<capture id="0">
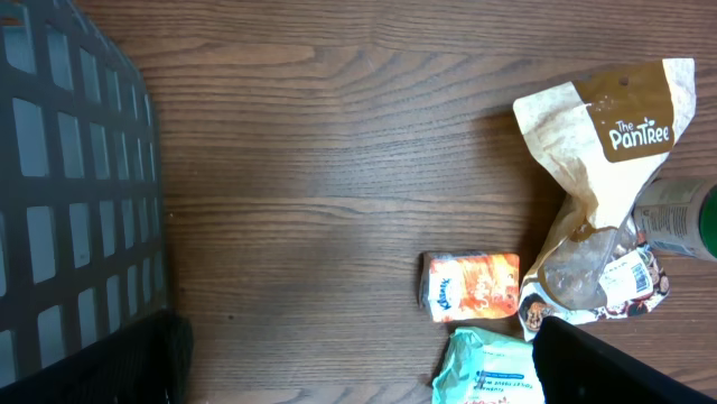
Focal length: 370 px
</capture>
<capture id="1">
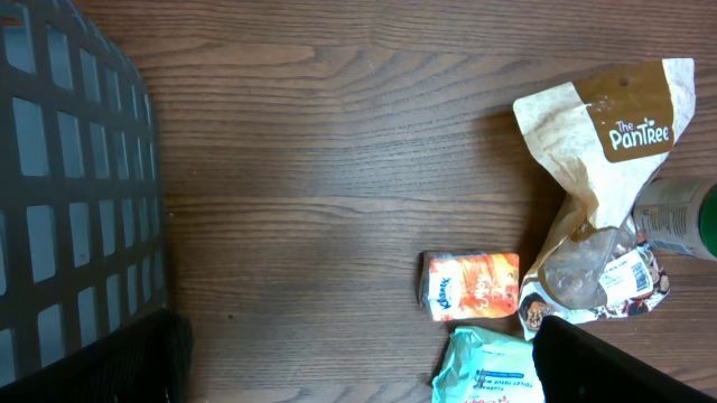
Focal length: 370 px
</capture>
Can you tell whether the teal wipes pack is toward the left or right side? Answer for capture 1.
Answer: Right.
